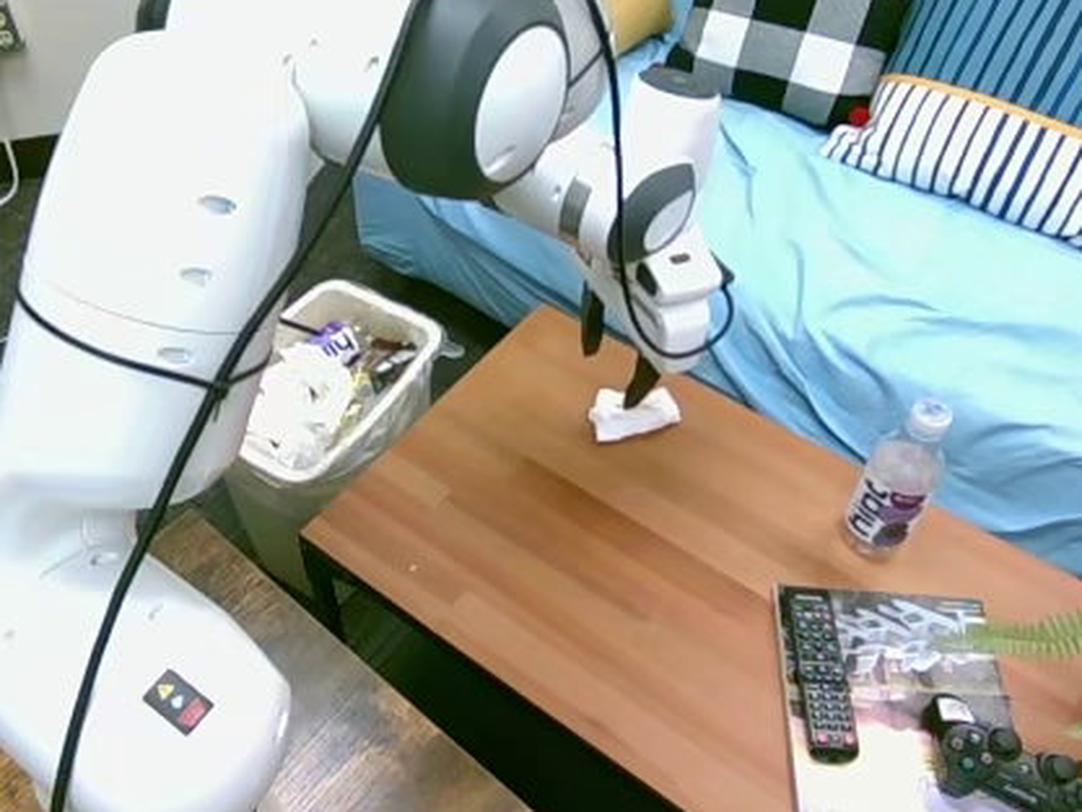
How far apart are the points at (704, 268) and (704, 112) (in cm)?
14.5
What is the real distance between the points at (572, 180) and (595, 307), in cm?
27.1
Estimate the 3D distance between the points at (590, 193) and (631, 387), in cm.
28.2
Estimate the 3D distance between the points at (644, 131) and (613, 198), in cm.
6.8
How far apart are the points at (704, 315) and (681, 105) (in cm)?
19.7
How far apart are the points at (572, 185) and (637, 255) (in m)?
0.078
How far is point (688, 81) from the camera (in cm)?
84.7
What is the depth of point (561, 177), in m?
0.818
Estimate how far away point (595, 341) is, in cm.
109.3
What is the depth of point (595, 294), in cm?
105.8
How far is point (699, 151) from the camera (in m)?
0.852
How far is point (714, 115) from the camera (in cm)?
84.5
